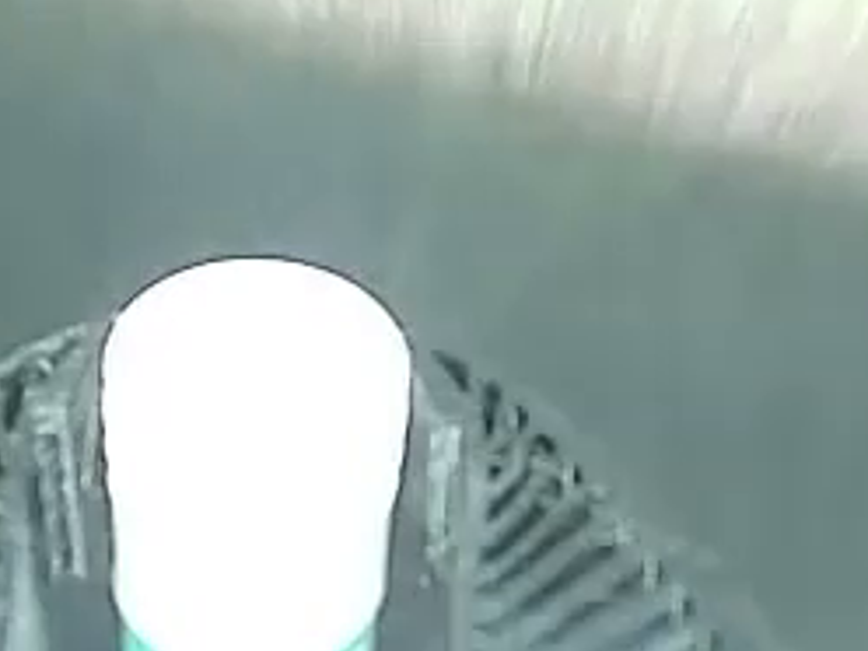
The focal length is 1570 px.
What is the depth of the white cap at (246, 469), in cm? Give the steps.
True span ≈ 2.2 cm
Opposite edges: (110, 469), (400, 469)
Apparent span = 400 − 110 = 290 px
Distance from the camera = focal length × true span ÷ apparent span = 1570 × 2.2 ÷ 290 = 11.9 cm
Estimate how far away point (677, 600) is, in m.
0.104
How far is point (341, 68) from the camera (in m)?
0.242
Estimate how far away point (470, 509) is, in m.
0.115
